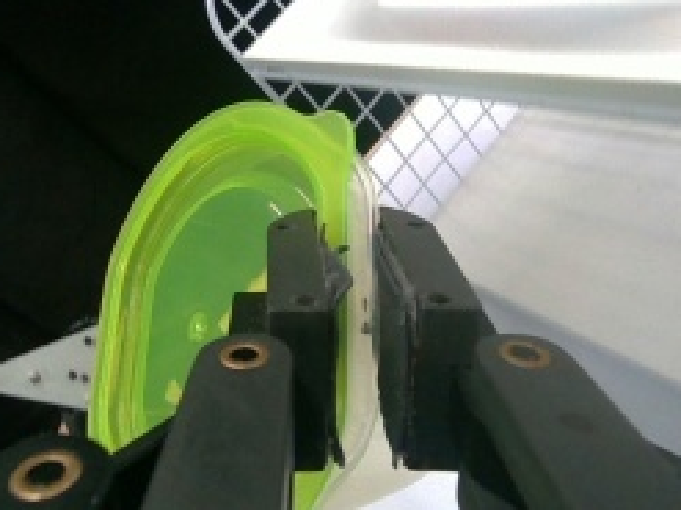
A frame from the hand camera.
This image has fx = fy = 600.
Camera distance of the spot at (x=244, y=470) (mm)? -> 55 millimetres
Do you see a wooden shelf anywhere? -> nope
